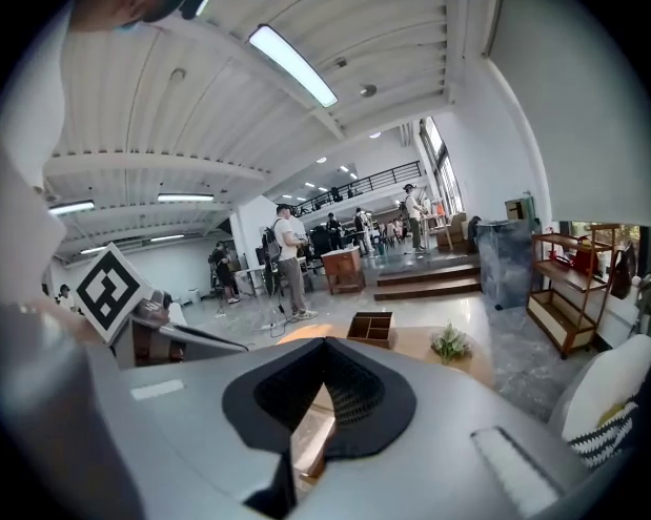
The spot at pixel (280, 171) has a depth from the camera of 308.6 cm.
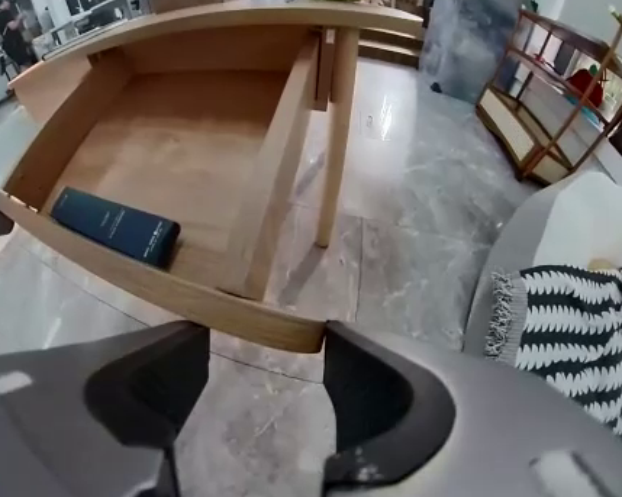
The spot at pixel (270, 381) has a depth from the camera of 37.8 cm.
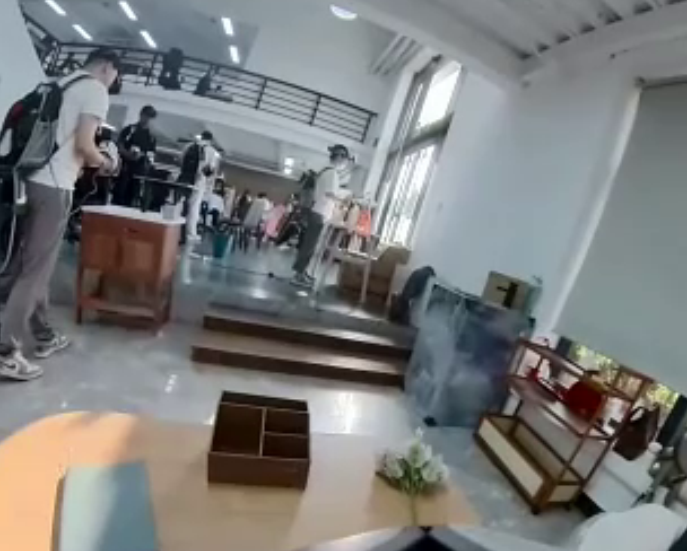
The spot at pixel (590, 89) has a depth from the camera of 184.1 cm.
